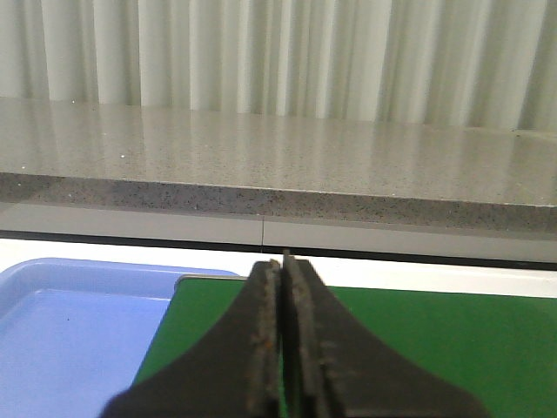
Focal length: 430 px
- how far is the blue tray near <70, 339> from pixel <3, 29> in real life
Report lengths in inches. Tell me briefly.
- It comes to 37 inches.
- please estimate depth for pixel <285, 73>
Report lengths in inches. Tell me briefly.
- Estimated at 41 inches.
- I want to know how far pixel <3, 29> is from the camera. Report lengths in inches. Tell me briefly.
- I'd estimate 40 inches.
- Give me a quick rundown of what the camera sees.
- A speckled grey-brown counter or ledge runs across the view, with pale vertical panels or folds behind it. In front are a pale blue tray-like item and a dark green surface, and a blurry dark shape sticks up at the bottom centre.
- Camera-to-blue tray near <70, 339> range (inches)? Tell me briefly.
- Approximately 16 inches.
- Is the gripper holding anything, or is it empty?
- I can't tell, because the dark shape at the bottom centre is too blurry to show whether it holds anything.
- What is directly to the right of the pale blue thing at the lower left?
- A dark green panel with a black rim is right next to it.
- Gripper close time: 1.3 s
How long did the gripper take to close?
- 1.3 s
